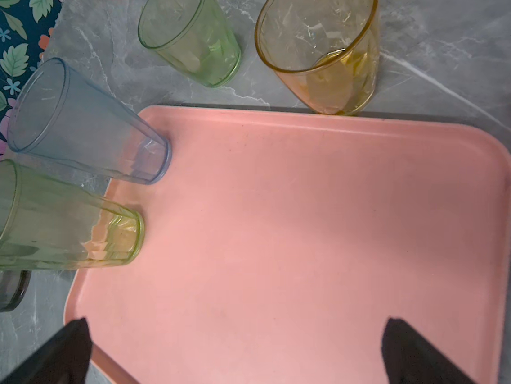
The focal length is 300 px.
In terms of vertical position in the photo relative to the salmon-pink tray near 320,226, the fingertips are further down.
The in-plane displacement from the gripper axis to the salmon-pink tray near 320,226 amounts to 2.9 inches to the right and 2.6 inches down.
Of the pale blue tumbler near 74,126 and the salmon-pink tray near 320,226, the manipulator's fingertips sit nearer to the salmon-pink tray.
